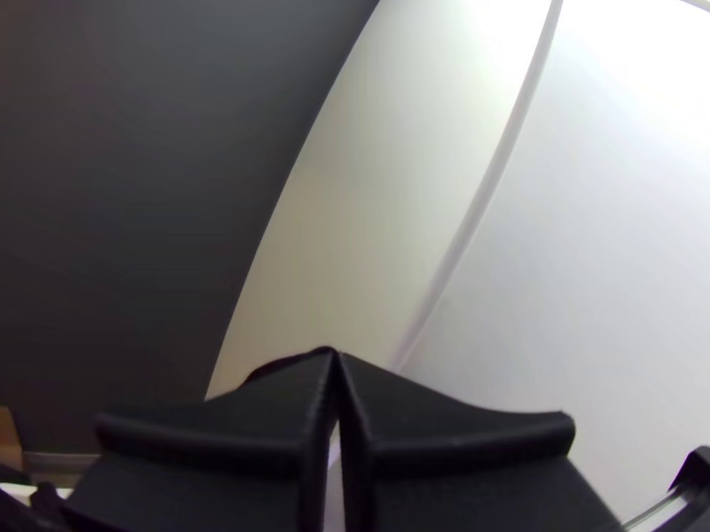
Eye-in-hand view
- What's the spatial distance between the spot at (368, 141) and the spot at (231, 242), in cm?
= 45.8
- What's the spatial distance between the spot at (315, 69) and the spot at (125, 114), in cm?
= 49.2
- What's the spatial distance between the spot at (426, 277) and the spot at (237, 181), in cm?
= 53.8
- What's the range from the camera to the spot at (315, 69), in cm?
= 79.8
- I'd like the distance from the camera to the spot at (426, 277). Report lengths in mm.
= 596
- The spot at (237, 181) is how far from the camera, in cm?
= 82.4
